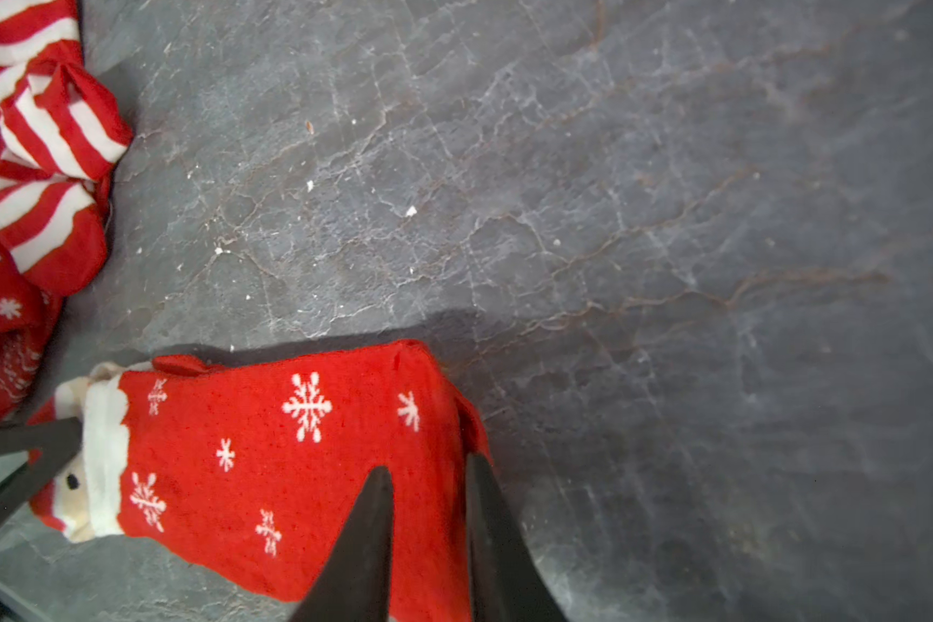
<question>Which side would I find the Santa sock at (224, 463) on relative to my fingers, left or right?</question>
<answer>left</answer>
<question>How much approach distance remains between the fingertips and the Santa sock at (224, 463)?</question>
<answer>1.4 in</answer>
